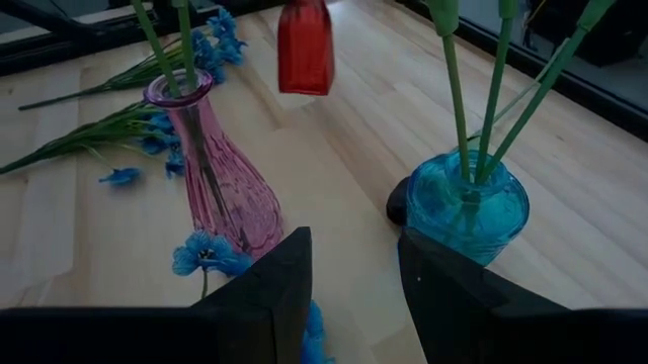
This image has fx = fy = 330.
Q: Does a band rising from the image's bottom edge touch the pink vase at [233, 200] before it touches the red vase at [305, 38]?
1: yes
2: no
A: 1
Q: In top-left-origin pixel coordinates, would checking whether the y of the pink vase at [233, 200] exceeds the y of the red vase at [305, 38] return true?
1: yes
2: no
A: 1
